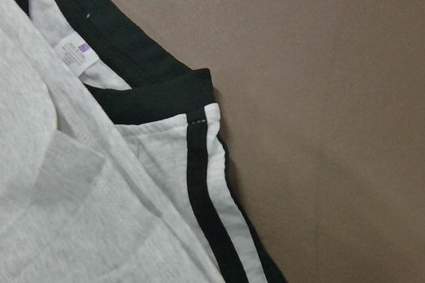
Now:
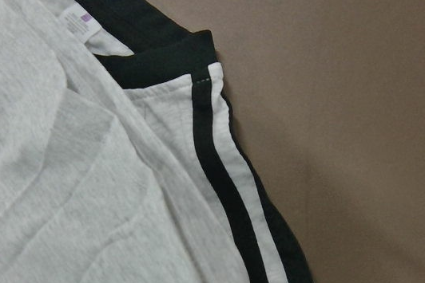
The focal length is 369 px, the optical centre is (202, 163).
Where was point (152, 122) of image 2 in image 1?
[145, 160]
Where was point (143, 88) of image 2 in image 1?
[137, 125]
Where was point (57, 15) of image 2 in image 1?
[54, 45]
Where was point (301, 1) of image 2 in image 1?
[307, 41]
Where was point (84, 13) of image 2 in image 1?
[82, 43]
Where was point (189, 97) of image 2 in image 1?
[184, 138]
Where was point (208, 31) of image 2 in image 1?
[207, 69]
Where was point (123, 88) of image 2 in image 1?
[117, 123]
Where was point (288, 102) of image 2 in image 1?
[289, 148]
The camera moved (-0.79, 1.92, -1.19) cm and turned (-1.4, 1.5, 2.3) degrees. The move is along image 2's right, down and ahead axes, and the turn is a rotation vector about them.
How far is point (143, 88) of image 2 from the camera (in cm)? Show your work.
Same point in image 1: (137, 125)
Lens distortion: small
Without the rotation = (137, 125) rotated by (1.4, -1.5, -2.3) degrees = (125, 119)
Shift in y = 119 - 88 = 31 px
Pixels from centre = 119 - 163 = -44 px
Depth = (focal length · move down - pixels from centre · move ahead) / shift = (369 · 1.92 - (-44) · (-1.19)) / 31 = (708.48 - 52.36) / 31 = 656.12 / 31 = 21.2 cm
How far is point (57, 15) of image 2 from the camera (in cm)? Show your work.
Same point in image 1: (54, 45)
Lens distortion: small
Without the rotation = (54, 45) rotated by (1.4, -1.5, -2.3) degrees = (37, 40)
Shift in y = 40 - 15 = 25 px
Pixels from centre = 40 - 163 = -123 px
Depth = (focal length · move down - pixels from centre · move ahead) / shift = (369 · 1.92 - (-123) · (-1.19)) / 25 = (708.48 - 146.37) / 25 = 562.11 / 25 = 22.5 cm
